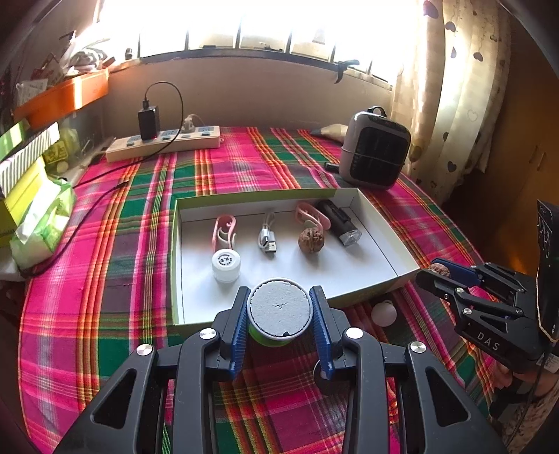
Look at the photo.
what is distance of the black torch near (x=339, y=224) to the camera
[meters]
Roughly 0.250 metres from the viewpoint.
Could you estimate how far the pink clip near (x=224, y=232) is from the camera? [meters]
Roughly 0.222 metres.
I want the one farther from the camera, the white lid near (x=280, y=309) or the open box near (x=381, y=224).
The more distant is the open box.
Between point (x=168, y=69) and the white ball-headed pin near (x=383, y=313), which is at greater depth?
Point (x=168, y=69) lies farther out.
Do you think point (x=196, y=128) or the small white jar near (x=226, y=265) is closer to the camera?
That's the small white jar near (x=226, y=265).
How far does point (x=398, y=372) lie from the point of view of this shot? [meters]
That's 0.060 metres.
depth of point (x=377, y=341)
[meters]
It's about 0.070 metres away.
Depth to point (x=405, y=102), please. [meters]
It's 0.450 metres away.
